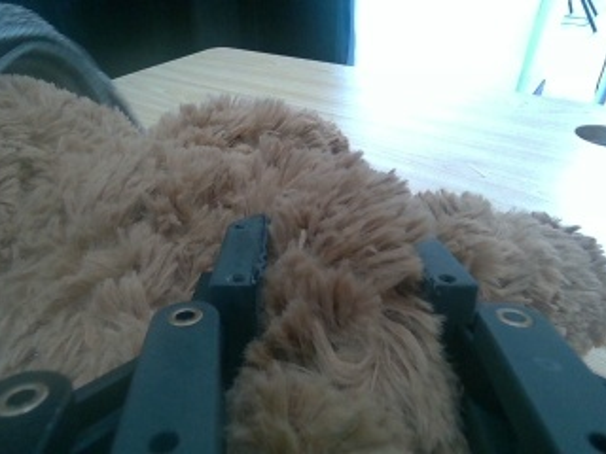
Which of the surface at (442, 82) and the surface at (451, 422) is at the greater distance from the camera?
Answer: The surface at (442, 82).
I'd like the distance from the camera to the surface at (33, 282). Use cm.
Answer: 9.2 cm.
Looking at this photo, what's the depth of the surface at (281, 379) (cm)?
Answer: 7.4 cm.
